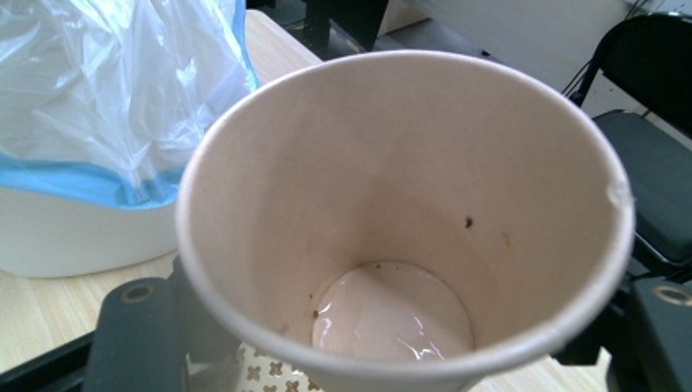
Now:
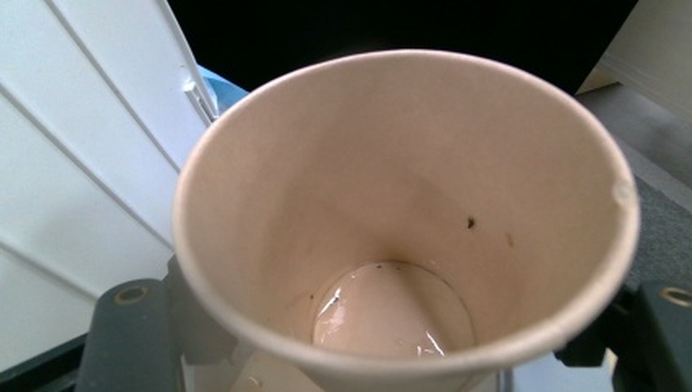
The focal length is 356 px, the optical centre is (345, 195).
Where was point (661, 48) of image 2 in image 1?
out of view
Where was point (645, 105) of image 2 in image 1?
[447, 36]
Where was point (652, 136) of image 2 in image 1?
hidden
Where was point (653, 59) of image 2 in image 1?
out of view
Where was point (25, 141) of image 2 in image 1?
out of view
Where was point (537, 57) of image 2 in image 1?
out of view
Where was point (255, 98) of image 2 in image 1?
moved
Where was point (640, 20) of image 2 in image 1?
out of view
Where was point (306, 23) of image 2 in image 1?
out of view
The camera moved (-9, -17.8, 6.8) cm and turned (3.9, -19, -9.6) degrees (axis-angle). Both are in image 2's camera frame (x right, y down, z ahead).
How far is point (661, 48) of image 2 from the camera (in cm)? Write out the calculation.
Match in image 1: out of view, so can't triangulate
Estimated depth: about 122.1 cm
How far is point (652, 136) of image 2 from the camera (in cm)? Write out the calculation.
Match in image 1: hidden, so can't triangulate
Estimated depth: about 151.2 cm
